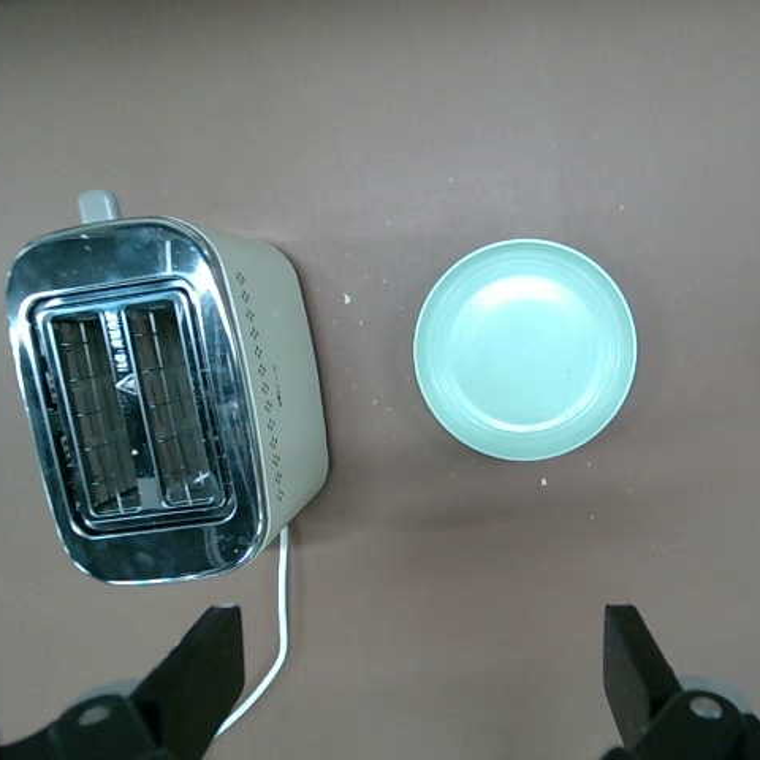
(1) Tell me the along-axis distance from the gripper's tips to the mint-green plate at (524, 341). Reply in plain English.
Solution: Along where the gripper points, the separation between its tips and the mint-green plate is 0.410 metres.
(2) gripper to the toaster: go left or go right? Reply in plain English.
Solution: The lateral correction needed for the toaster is to the left.
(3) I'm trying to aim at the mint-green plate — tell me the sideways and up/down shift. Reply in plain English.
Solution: Aiming the tool tip at the mint-green plate without moving forward requires 0.065 metres to the right and 0.069 metres up.
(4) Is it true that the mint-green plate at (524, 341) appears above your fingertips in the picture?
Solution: Yes.
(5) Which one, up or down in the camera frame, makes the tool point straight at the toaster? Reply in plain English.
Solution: In the wrist camera image, pointing straight at the toaster requires the gripper to move up.
